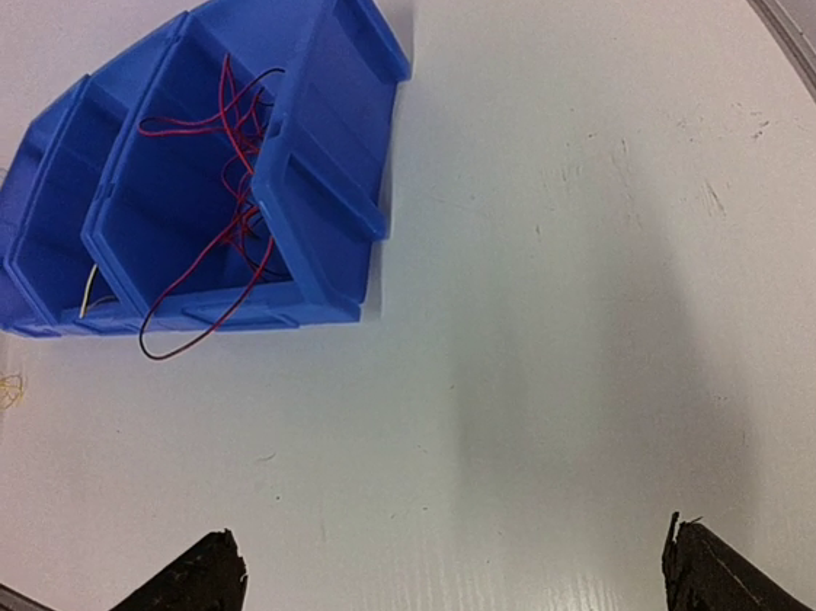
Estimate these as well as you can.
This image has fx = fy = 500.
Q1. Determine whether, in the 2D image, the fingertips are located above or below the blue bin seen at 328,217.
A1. below

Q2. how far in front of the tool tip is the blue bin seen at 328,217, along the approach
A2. 190 millimetres

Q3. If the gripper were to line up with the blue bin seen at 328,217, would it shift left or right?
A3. left

